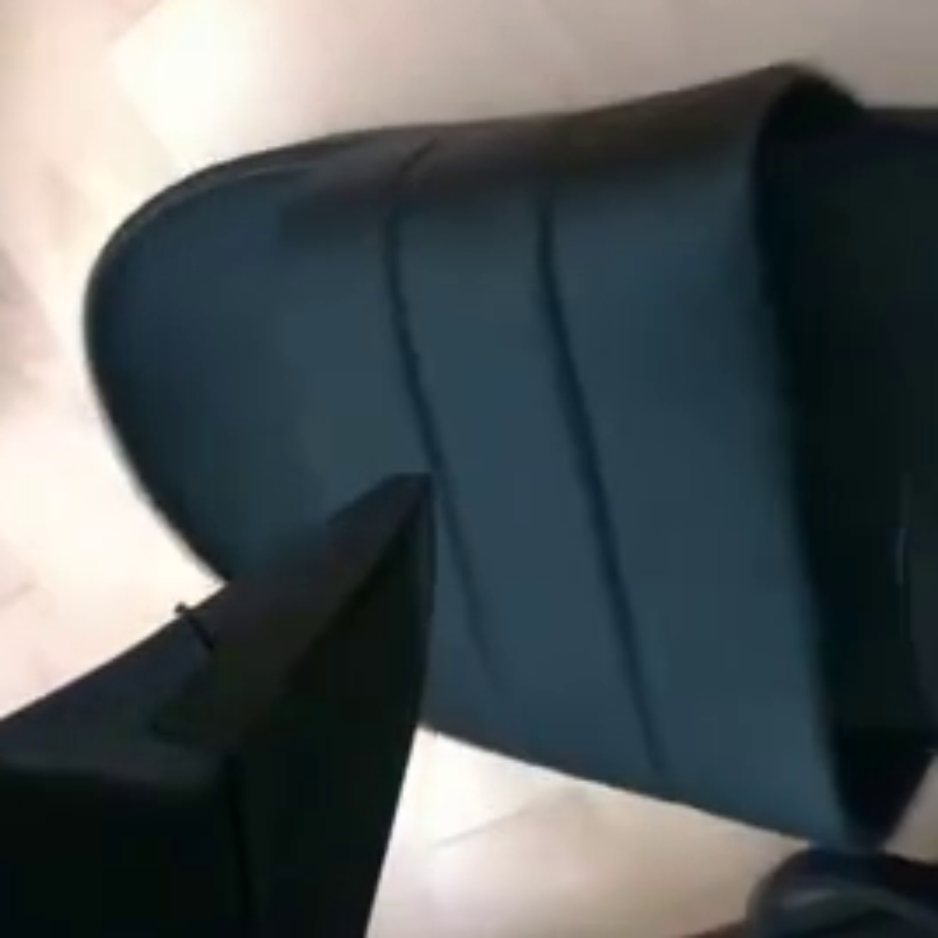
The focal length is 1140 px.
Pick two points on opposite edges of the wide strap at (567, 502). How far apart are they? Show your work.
Physical size ≈ 9.1 cm
Edge pixels: (564, 115), (570, 770)
Apparent size = √((570 − 564)² + (770 − 115)²) = 655 px
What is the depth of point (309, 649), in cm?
7.0
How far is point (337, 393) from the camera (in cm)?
15.6
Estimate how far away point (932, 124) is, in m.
0.16
